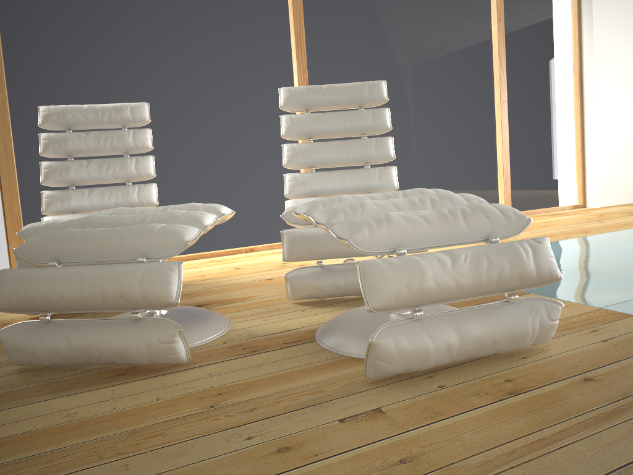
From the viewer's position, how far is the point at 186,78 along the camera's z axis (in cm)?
353

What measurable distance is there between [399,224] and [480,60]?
3642 millimetres

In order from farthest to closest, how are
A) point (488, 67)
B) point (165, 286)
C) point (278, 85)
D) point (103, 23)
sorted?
point (488, 67) → point (278, 85) → point (103, 23) → point (165, 286)

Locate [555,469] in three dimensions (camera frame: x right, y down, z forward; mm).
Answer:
(395, 411, 906)

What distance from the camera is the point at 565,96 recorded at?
16.5ft

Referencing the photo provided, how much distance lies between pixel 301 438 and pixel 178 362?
566 millimetres

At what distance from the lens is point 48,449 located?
110 cm

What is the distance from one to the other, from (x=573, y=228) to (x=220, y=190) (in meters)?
2.44

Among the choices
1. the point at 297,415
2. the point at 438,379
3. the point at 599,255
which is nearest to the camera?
the point at 297,415

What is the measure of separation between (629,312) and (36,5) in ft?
10.9

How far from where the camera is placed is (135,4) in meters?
3.37

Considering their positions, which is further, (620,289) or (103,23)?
(103,23)

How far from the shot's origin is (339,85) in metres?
2.84

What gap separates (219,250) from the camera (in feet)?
12.1

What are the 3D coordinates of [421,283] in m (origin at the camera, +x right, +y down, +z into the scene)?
(0.24, 0.15, 1.28)

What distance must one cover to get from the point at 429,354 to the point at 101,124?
7.70 ft

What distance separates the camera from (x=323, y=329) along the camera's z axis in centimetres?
173

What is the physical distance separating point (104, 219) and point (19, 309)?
1.25ft

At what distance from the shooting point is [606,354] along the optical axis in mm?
1401

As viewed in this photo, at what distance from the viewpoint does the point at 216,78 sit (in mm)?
3616

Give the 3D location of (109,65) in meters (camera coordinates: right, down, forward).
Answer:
(-1.26, -0.94, 3.32)

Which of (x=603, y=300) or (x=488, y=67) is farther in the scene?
(x=488, y=67)

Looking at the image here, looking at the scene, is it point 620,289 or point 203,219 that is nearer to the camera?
point 203,219
